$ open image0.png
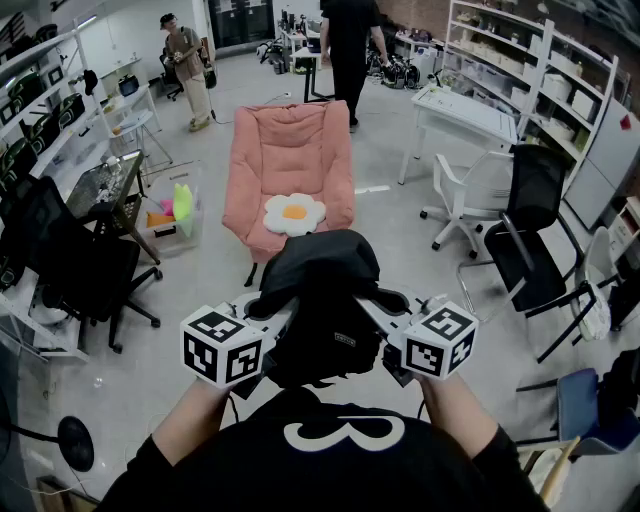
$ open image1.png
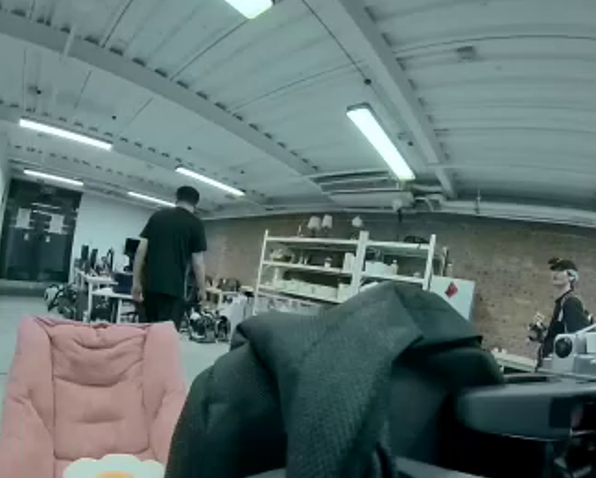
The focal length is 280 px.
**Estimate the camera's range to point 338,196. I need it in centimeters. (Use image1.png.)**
451 centimetres.

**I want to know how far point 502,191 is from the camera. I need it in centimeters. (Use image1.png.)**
328 centimetres.

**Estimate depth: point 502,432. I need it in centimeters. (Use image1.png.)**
10 centimetres.

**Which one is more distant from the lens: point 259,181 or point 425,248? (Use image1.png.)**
Point 259,181.

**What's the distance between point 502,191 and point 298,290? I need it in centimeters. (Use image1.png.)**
341 centimetres.

